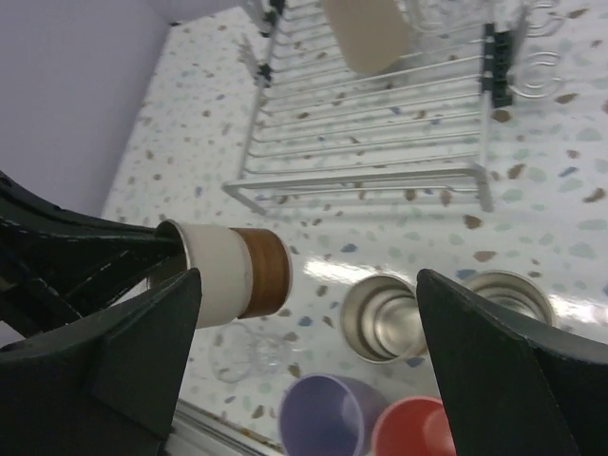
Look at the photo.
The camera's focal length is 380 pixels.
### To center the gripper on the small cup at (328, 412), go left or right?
right

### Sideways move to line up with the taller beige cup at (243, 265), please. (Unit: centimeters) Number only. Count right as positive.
-4.1

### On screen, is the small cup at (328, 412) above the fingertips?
no

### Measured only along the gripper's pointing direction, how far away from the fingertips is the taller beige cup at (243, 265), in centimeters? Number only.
5.4

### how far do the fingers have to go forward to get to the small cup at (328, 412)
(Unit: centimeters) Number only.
1.6

